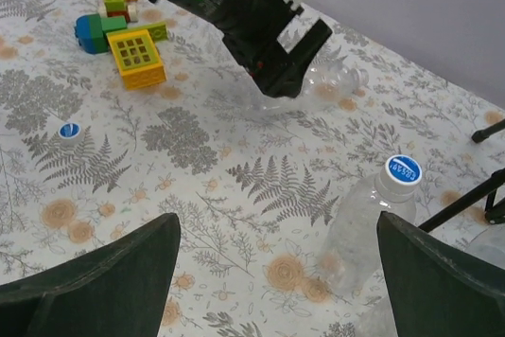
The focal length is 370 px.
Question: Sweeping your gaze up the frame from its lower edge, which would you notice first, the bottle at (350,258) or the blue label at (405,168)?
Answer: the bottle

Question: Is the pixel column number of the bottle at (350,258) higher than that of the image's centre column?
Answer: yes

